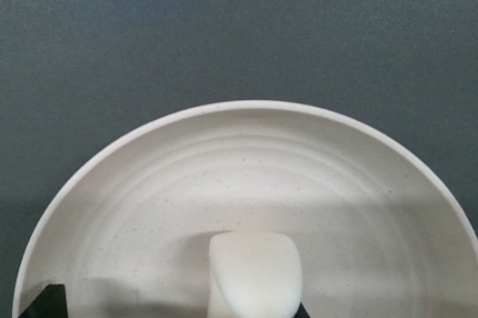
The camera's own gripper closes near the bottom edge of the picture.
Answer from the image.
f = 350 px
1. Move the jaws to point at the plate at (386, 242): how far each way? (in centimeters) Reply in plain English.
Depth aside, aligning with the plate needs a move of 9.8 cm to the right and 3.1 cm up.
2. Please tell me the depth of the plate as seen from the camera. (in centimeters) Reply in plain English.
The plate lies at roughly 15.8 cm from the camera.
